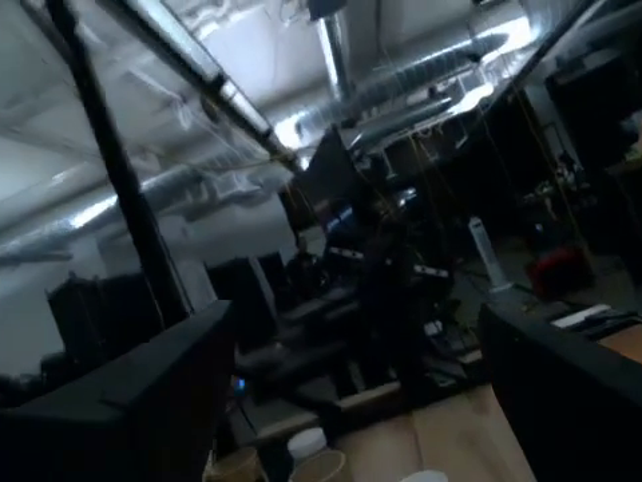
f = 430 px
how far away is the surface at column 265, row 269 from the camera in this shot 15.1 feet
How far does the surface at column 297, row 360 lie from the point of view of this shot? 4.0 feet
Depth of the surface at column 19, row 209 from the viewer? 13.0 feet
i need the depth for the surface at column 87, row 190 13.4 feet
